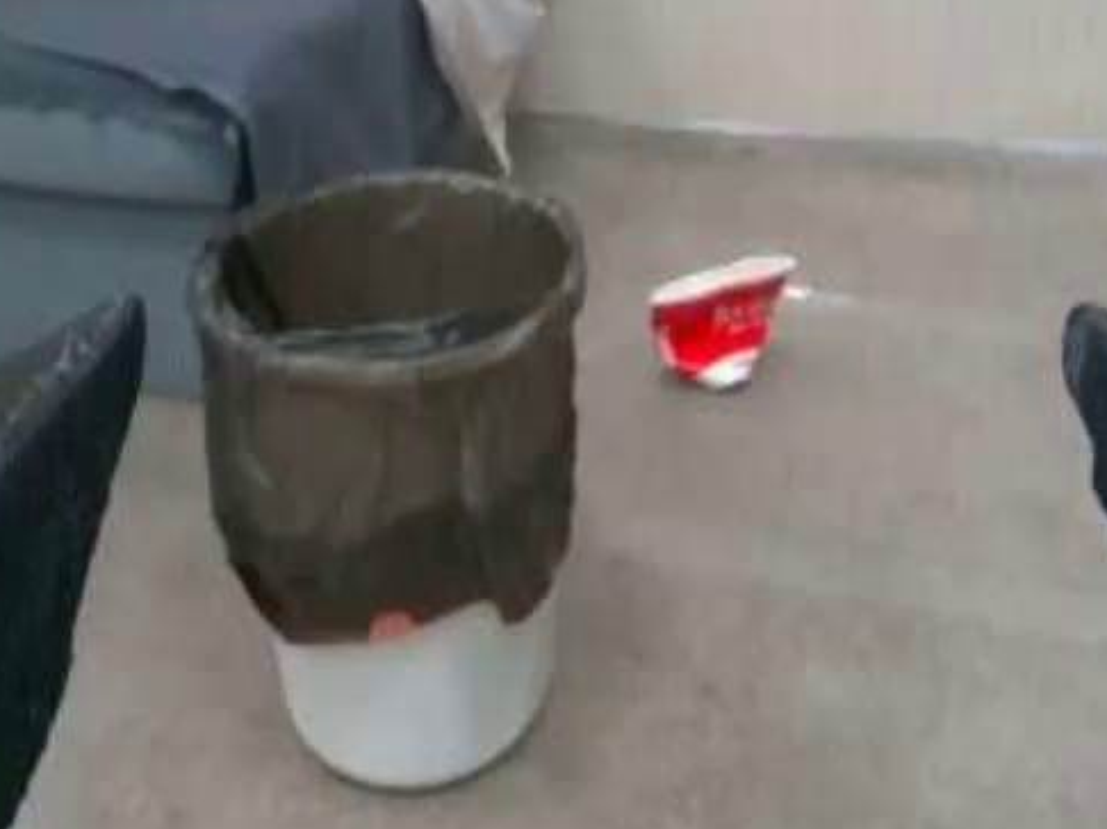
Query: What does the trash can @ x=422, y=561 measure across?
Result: 21.9cm
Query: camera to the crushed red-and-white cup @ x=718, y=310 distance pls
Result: 107.3cm
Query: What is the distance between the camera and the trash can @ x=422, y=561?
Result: 64.4cm
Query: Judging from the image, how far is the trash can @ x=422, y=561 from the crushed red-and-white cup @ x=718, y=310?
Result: 51.7cm
